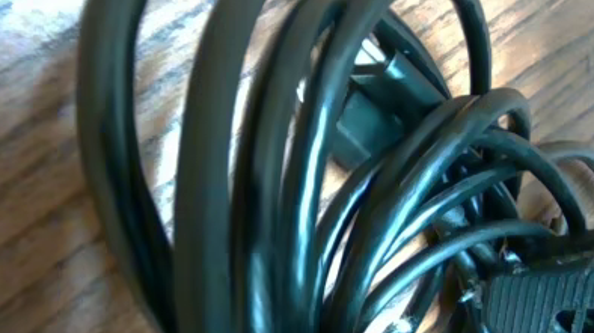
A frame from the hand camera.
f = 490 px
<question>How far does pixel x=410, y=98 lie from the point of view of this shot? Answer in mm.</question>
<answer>98 mm</answer>
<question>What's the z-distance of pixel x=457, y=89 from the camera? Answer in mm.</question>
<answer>117 mm</answer>
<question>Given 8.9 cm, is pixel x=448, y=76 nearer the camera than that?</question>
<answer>No</answer>
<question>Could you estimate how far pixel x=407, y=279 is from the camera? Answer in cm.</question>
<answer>9.9 cm</answer>
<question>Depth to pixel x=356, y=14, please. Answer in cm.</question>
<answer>7.8 cm</answer>
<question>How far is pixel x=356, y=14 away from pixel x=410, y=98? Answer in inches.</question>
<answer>1.0 in</answer>
